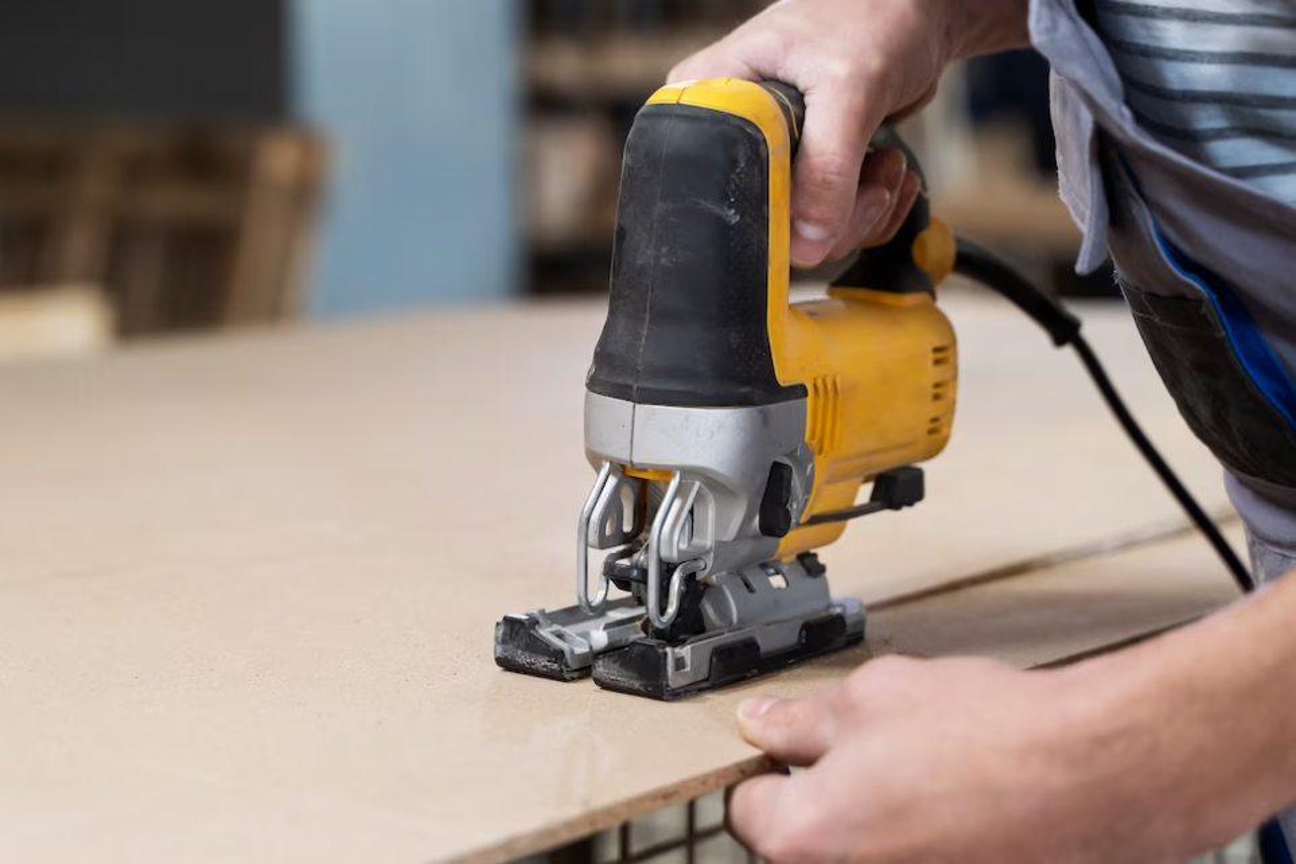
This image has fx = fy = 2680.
Question: Estimate depth: the black rubber grip at x=691, y=267.
Answer: about 87.9 cm

Question: Let me know the depth of the metal base plate.
Answer: about 89.6 cm

Question: Guess how far the black power cord is from the lens.
Answer: about 110.2 cm

Question: Any idea how far the metal base plate at x=720, y=657 is from the black rubber grip at x=691, y=267?
Answer: about 13.1 cm

Question: Give me the range from the camera to the spot at pixel x=682, y=629.
Answer: about 90.3 cm

Question: Measure the black power cord at x=1073, y=338 to the power tool at x=752, y=408, straight line.
Answer: about 26.0 cm

